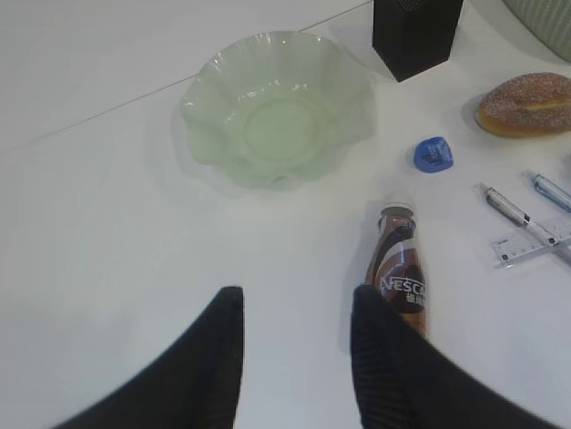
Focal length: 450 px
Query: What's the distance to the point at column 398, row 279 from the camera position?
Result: 41.2 centimetres
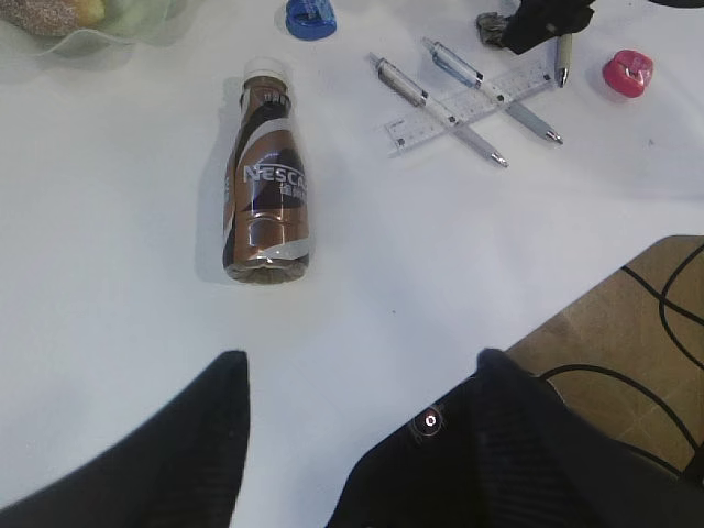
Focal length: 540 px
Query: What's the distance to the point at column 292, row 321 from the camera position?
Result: 39.0 centimetres
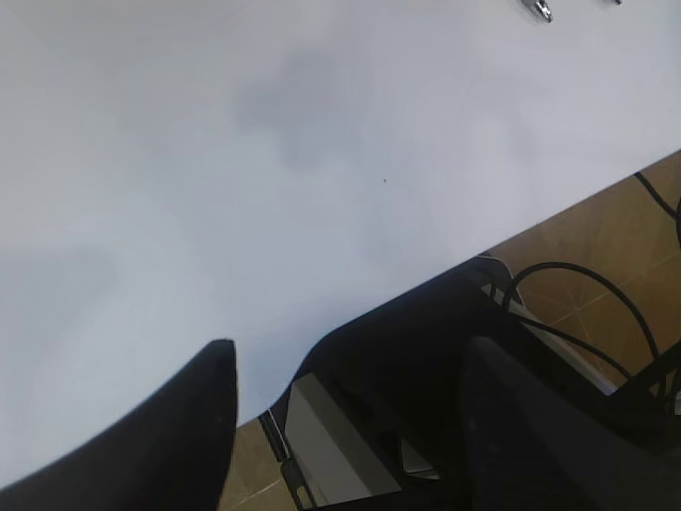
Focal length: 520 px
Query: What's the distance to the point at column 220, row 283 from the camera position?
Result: 30.6 centimetres
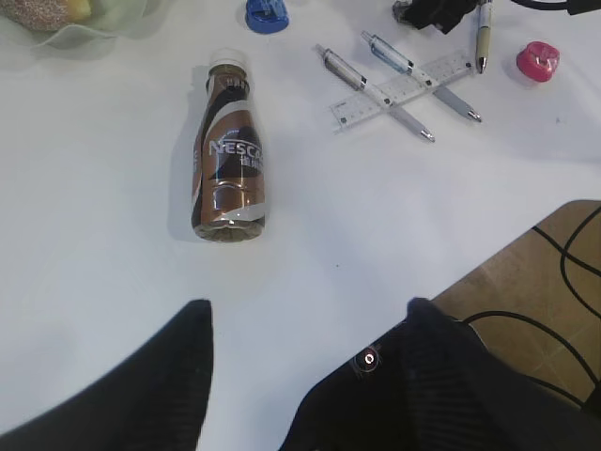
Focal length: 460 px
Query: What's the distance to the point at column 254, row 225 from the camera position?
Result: 35.6 centimetres
